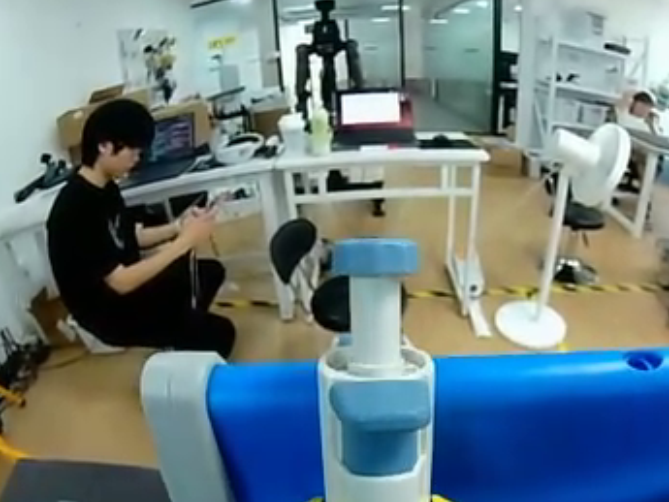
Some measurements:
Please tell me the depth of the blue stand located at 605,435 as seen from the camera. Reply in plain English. I'd estimate 0.10 meters.
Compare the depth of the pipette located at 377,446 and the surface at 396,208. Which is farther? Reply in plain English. The surface at 396,208 is farther.
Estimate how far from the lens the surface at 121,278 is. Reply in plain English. Estimated at 1.16 meters.
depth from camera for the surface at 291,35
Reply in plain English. That's 5.02 meters.
